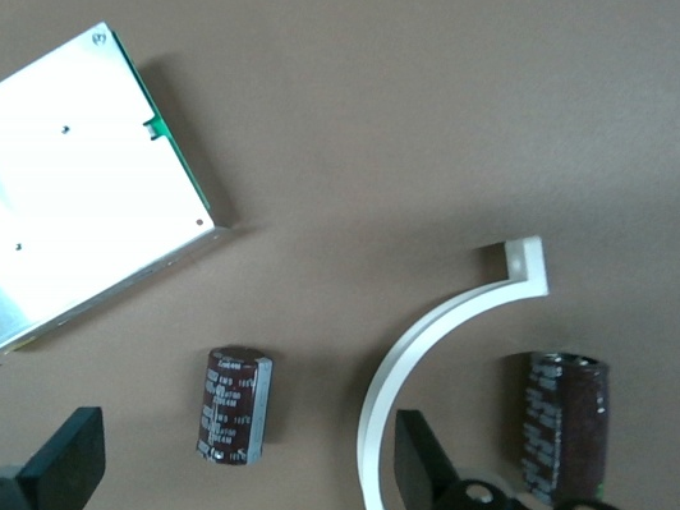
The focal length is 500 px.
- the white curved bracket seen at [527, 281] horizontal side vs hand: Right.
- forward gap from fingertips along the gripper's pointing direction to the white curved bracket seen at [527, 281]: 5 cm.
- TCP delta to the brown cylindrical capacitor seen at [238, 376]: Left: 1 cm; up: 0 cm; forward: 5 cm.
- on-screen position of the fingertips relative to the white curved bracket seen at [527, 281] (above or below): Below.
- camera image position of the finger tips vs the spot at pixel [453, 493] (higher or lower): Higher.
